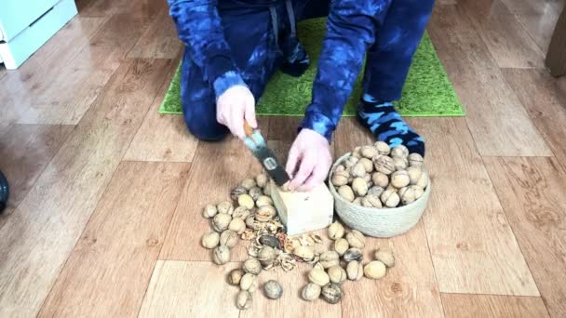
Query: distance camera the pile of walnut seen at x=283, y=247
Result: Approx. 5.1 feet.
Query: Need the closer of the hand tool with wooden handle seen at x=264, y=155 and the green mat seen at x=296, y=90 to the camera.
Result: The hand tool with wooden handle.
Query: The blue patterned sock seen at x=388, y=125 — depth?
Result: Approx. 6.0 feet.
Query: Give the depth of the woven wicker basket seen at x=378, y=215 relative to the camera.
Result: Approx. 4.9 feet.
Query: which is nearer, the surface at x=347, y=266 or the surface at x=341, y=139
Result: The surface at x=347, y=266.
